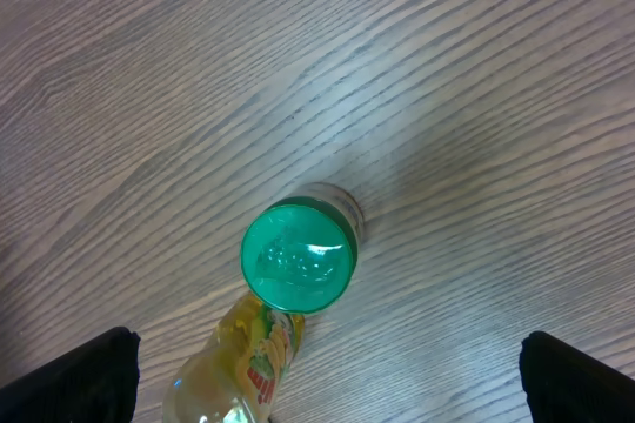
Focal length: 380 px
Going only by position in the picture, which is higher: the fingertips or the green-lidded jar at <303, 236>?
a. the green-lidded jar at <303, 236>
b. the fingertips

a. the green-lidded jar at <303, 236>

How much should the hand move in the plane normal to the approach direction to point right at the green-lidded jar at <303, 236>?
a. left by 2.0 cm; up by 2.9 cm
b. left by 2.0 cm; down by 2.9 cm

b. left by 2.0 cm; down by 2.9 cm

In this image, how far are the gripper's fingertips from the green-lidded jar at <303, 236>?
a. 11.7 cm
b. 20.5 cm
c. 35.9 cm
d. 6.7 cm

a. 11.7 cm

